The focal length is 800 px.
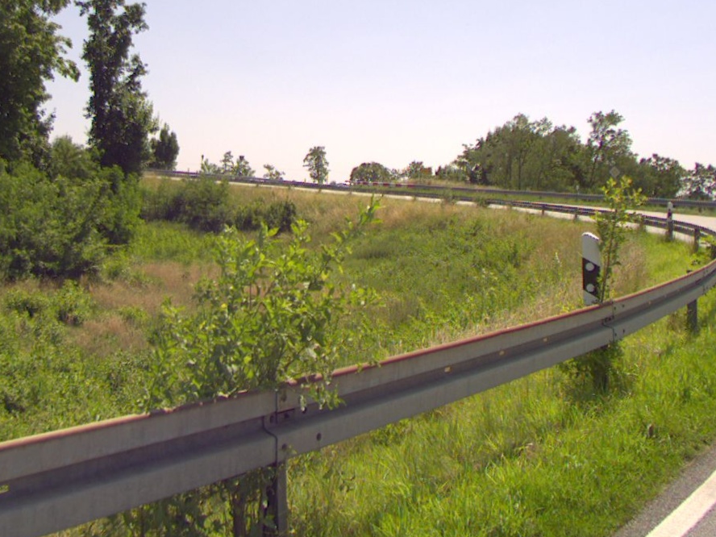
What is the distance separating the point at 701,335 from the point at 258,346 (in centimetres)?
1192

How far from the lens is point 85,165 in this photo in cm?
4374

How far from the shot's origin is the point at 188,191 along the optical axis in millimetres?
72085

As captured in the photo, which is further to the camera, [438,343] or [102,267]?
[102,267]

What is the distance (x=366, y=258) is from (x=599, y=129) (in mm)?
29769

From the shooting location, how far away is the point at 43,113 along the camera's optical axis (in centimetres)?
4676

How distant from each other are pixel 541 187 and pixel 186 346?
185 feet

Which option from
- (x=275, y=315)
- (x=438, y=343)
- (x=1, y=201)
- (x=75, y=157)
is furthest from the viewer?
(x=75, y=157)

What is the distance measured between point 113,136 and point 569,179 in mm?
35721

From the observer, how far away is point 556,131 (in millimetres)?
69989

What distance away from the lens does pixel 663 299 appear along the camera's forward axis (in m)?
8.02

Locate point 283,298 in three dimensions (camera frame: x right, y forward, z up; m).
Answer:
(-2.92, 30.75, -1.11)

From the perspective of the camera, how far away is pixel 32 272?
29915 millimetres

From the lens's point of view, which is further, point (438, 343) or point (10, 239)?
point (10, 239)

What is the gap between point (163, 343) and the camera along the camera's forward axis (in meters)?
18.8

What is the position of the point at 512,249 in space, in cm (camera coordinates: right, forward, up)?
(549, 3093, 73)

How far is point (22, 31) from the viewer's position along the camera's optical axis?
132ft

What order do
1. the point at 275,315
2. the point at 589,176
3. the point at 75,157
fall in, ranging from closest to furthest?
the point at 275,315 < the point at 75,157 < the point at 589,176

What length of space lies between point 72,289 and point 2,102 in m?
17.7

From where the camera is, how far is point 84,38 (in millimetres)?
51567

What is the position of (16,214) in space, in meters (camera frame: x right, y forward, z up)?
(-13.91, 30.83, 2.06)

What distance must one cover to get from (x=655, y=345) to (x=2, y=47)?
3540cm

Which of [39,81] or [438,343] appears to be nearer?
[438,343]
